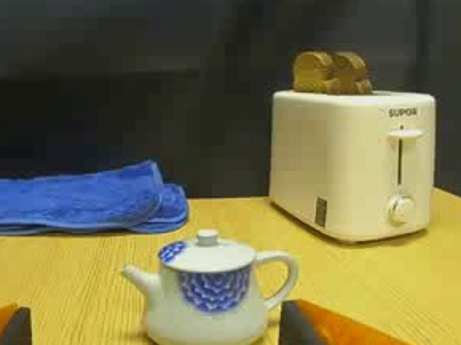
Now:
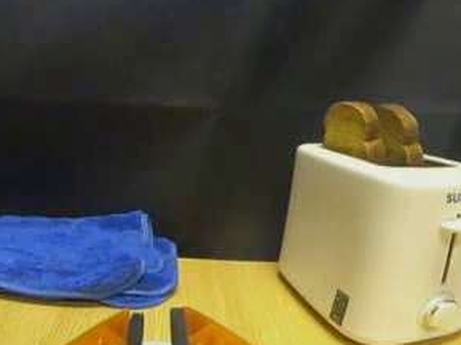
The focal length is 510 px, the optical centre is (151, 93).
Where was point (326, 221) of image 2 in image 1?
[300, 148]
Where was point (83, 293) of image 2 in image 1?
[117, 222]
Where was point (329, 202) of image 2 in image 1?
[300, 132]
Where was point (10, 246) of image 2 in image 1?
[49, 195]
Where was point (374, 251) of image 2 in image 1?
[339, 163]
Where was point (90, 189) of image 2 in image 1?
[106, 146]
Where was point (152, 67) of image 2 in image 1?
[148, 41]
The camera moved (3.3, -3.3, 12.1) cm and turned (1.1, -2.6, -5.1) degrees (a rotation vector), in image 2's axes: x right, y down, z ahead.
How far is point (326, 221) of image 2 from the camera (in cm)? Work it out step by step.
Same point in image 1: (300, 148)
Lens distortion: too large to triangulate
Depth by eye ≈ 41.8 cm
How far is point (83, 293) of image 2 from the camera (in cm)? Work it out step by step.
Same point in image 1: (117, 222)
Lens distortion: too large to triangulate
Depth by eye ≈ 42.1 cm
